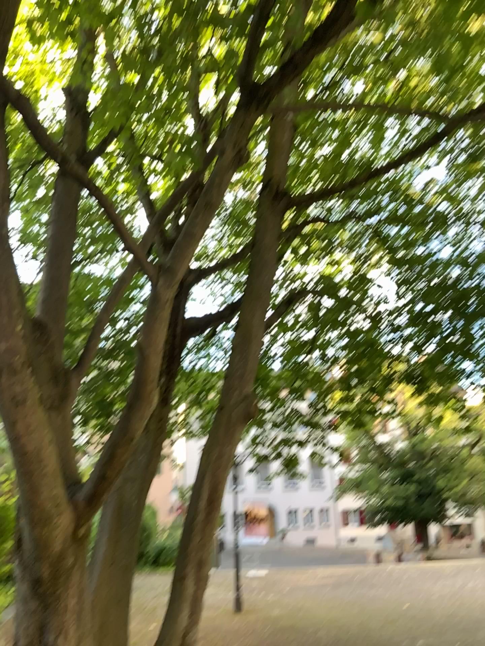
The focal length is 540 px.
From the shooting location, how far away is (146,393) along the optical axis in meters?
2.87

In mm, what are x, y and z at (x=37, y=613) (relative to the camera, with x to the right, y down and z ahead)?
(-1228, 1794, 3258)

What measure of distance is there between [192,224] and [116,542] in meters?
2.16

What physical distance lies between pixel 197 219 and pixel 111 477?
154 centimetres

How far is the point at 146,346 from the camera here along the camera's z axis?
2.84m

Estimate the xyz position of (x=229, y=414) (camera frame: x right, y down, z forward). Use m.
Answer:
(-0.08, 0.68, 3.78)

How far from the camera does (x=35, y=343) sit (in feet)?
8.91

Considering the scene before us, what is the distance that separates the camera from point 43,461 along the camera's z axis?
9.34ft

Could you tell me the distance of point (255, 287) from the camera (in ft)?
13.1

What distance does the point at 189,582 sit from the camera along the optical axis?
3.61m

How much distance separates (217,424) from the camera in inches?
149

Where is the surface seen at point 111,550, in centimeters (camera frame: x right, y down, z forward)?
(-84, 151, 348)

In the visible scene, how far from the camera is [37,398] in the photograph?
2705 mm

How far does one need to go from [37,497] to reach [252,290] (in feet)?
6.46

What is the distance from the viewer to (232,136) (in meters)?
2.72
